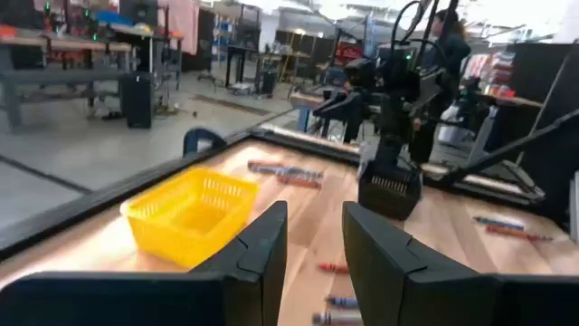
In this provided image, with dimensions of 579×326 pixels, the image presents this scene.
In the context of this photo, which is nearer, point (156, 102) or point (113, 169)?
point (113, 169)

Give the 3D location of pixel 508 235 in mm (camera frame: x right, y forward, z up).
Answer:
(399, 531, -129)

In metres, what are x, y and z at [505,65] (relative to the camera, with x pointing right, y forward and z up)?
(2.866, 3.881, 1.336)

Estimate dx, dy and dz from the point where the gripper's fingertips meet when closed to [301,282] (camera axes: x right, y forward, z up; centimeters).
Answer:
(0.2, 23.4, -11.8)

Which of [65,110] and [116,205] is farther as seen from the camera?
[65,110]

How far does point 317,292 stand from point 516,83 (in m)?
4.72

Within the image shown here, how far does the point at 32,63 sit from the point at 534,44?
18.435 feet

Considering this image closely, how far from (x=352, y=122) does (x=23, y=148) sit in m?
3.07

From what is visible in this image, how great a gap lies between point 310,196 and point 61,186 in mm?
2245

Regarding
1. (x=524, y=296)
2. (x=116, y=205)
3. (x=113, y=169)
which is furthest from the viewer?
(x=113, y=169)

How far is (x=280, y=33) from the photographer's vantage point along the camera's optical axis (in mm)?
5109

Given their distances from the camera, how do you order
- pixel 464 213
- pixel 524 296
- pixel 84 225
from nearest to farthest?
pixel 524 296 < pixel 84 225 < pixel 464 213

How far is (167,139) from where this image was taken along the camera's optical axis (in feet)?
10.55

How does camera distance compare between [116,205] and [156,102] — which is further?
[156,102]

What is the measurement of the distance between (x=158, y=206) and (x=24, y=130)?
136.61 inches

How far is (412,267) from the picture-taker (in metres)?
0.06

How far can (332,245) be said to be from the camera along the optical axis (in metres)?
0.42

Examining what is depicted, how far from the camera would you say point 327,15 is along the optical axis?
4.62 meters

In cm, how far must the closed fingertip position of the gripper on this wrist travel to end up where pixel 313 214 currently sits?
39.0

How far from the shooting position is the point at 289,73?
5.28 m

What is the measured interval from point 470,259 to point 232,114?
14.202 ft

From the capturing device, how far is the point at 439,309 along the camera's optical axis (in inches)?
1.93

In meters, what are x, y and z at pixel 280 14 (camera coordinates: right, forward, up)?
(-0.196, 5.002, 2.595)

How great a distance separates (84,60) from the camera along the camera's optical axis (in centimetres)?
331.7

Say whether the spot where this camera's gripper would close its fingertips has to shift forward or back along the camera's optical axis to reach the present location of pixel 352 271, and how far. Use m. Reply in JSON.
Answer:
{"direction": "back", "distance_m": 0.018}

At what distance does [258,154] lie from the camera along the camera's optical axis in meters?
0.72

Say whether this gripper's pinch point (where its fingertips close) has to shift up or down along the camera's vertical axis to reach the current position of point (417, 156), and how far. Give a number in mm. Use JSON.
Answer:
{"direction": "up", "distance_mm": 42}
